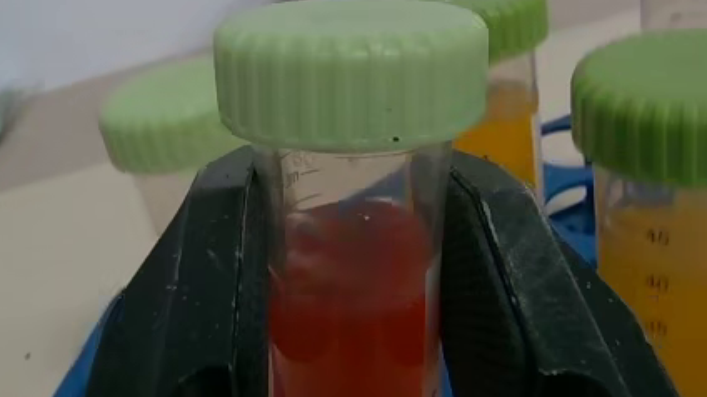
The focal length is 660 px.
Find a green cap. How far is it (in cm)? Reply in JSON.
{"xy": [330, 74], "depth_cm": 6.8}
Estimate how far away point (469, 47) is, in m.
0.071
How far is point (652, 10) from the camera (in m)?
0.176
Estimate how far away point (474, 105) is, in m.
0.074
